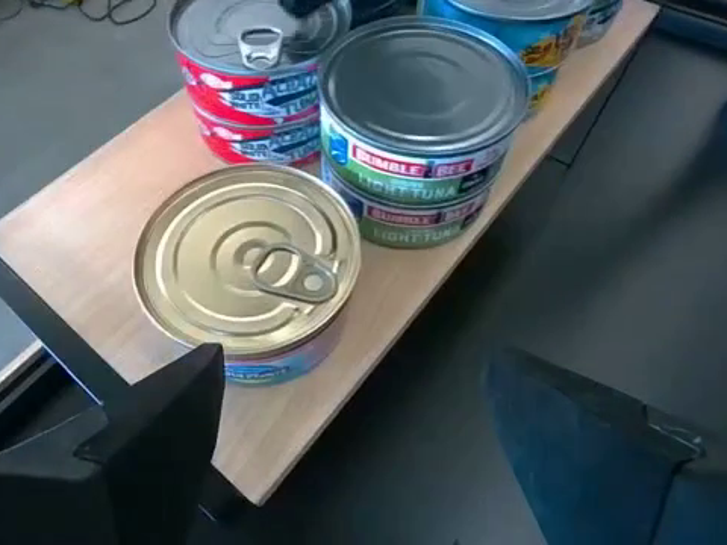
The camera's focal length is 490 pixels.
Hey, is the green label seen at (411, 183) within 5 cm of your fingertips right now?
No.
